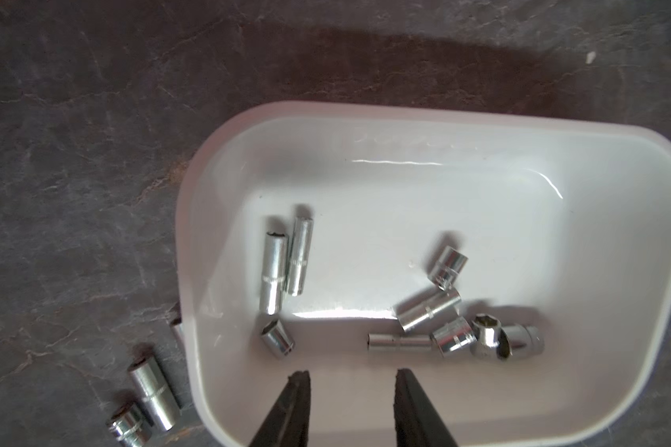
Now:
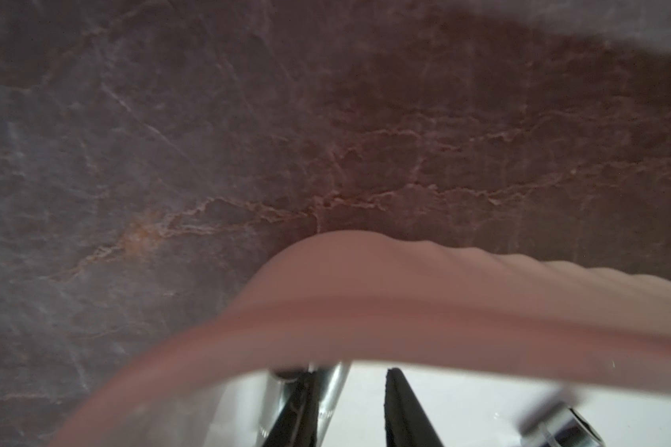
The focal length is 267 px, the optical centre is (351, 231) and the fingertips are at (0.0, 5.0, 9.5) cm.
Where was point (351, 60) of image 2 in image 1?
[287, 58]
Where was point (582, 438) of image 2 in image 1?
[458, 258]
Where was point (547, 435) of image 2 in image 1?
[440, 264]
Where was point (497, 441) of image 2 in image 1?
[416, 283]
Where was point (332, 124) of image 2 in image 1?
[281, 91]
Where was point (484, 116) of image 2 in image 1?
[359, 78]
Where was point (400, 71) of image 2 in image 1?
[312, 61]
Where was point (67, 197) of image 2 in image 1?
[137, 151]
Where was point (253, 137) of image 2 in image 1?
[239, 103]
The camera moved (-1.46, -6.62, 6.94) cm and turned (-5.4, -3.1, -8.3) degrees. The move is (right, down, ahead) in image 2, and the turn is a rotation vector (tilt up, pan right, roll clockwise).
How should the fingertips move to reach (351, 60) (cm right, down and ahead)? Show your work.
Match in image 1: (287, 58)
Lens distortion: small, but non-square pixels can throw off triangulation
Depth by eye ≈ 7.8 cm
Right of the camera ≈ 0.0 cm
Down from the camera ≈ -4.7 cm
From the fingertips = (right, down, depth) - fingertips = (0.0, -4.7, 7.8) - (0.0, 5.0, 9.5) = (0.0, -9.7, -1.7) cm
Between the fingers? no
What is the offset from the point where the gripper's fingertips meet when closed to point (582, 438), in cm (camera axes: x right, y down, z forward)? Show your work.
Match in image 1: (458, 258)
Lens distortion: small
Without the rotation = (458, 258) rotated by (5.4, 3.1, 8.3) degrees = (471, 250)
Disparity in y = 250 - 438 = -188 px
Pixels from centre = 250 - 231 = 19 px
Depth = (focal length · move down - pixels from centre · move ahead) / disparity = (267 · (-6.62) - 19 · 6.94) / (-188) = (-1767.54 - 131.86) / (-188) = -1899.4 / (-188) = 10.1 cm
Right of the camera ≈ 8.8 cm
Down from the camera ≈ 7.3 cm
From the fingertips = (right, down, depth) - fingertips = (8.8, 7.3, 10.1) - (0.0, 5.0, 9.5) = (8.8, 2.3, 0.6) cm
Between the fingers? no
